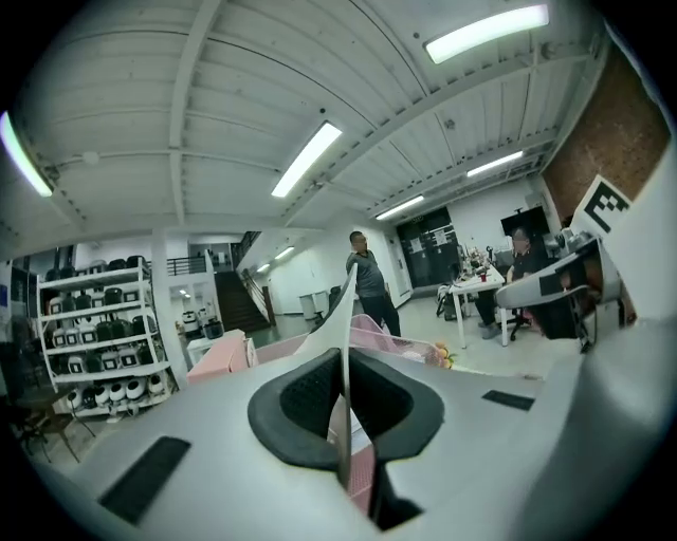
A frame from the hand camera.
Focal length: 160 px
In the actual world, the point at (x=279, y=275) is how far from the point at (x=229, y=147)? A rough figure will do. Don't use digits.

four hundred seventy-one centimetres

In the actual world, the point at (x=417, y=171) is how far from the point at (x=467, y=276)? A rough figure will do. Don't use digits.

two hundred thirteen centimetres

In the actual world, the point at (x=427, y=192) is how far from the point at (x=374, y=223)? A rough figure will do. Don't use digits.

one hundred sixty-three centimetres

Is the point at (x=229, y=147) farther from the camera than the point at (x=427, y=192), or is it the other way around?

the point at (x=427, y=192)

